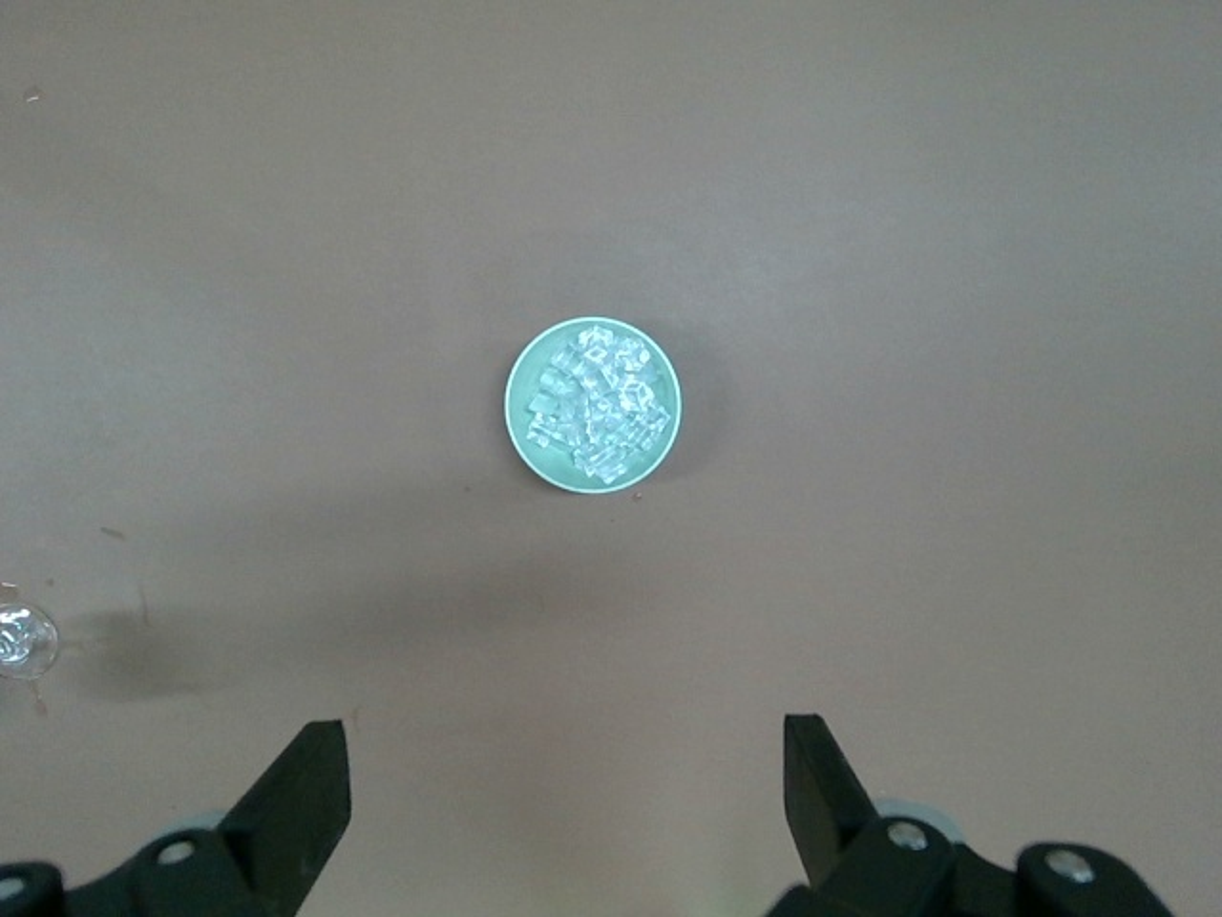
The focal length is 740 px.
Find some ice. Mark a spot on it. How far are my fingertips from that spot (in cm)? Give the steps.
Where the fingertips would meet: pixel (566, 730), depth ≈ 16.4 cm
Ice: pixel (600, 402), depth ≈ 58.3 cm
Ahead = object depth - fingertip depth = 58.3 - 16.4 = 41.9 cm
Right of the fingertips ≈ -0.1 cm
Down from the fingertips ≈ -10.6 cm
Total distance = √(ahead² + right² + down²) = √(41.9² + (-0.1)² + (-10.6)²) = 43.2 cm
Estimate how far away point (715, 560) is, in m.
0.63
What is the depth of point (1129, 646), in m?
0.65
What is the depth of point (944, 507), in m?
0.63
